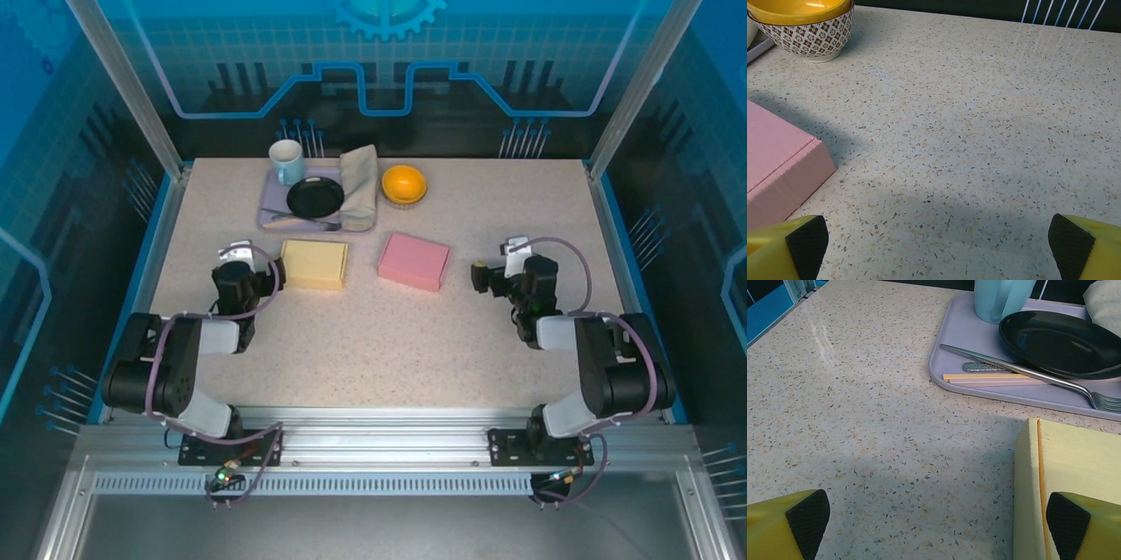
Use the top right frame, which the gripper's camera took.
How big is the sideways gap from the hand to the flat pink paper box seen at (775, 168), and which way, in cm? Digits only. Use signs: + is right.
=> -10.7
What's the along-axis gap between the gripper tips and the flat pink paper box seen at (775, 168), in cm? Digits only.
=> 5.8
